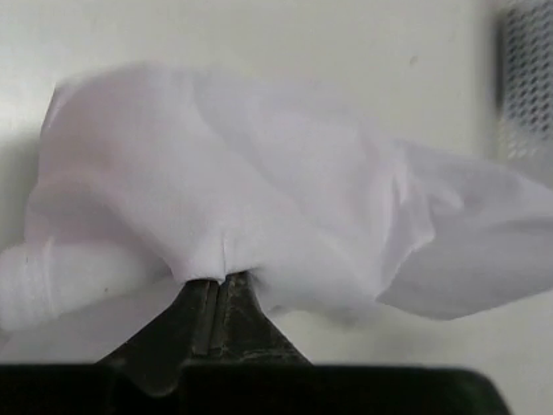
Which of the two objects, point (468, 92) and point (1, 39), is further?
point (468, 92)

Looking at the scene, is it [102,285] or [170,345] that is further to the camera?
[102,285]

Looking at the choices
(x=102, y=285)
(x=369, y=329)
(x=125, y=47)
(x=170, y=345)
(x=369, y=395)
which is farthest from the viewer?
(x=369, y=329)

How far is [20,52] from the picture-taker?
0.972 feet

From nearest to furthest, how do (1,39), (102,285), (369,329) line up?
1. (102,285)
2. (1,39)
3. (369,329)

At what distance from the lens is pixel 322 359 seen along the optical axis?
0.430 meters

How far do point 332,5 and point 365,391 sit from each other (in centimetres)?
45.9

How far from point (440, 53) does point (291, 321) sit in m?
0.319

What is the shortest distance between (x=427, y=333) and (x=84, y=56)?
394 mm

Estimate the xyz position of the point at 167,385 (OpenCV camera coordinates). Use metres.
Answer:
(-0.014, 0.023, 0.067)

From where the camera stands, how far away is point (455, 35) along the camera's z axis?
559mm

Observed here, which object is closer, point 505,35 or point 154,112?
point 154,112

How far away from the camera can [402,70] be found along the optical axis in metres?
0.504

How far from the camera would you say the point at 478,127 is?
57.7 cm

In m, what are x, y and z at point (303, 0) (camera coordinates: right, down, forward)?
(0.021, -0.169, 0.432)

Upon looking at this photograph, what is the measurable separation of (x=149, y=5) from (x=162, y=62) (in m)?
0.038

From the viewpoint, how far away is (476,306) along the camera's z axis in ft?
0.923

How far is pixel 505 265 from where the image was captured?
268mm

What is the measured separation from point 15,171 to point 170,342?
248 millimetres

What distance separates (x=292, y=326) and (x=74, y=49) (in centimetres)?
25.5

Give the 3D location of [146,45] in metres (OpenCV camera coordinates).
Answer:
(-0.087, -0.108, 0.346)

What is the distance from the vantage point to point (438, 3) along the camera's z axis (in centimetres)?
54.3

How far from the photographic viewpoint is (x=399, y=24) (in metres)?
0.505
